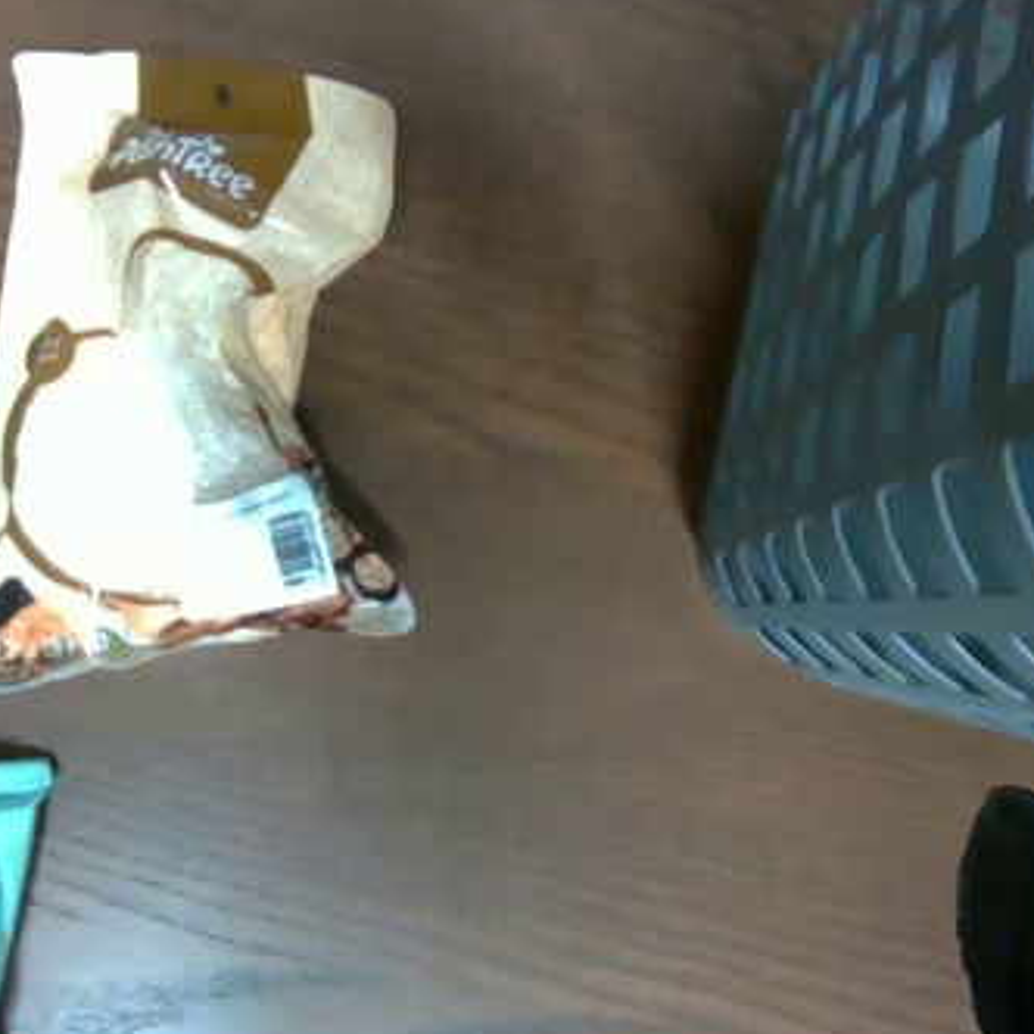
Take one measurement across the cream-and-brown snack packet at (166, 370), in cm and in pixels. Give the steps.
Physical span ≈ 20.3 cm
Endpoints: (157, 59), (174, 645)
Apparent span = sqrt((174 - 157)^2 + (645 - 59)^2) = 586 px
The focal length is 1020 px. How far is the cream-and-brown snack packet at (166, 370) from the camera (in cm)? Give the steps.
Depth = focal length * physical span / apparent span = 1020 * 20.3 / 586 = 35.3 cm
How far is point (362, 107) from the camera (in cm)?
32.0
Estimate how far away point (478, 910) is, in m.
0.341
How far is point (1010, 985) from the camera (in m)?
0.079
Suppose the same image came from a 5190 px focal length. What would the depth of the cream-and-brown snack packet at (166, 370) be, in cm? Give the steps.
Depth = focal length * physical span / apparent span = 5190 * 20.3 / 586 = 179.8 cm
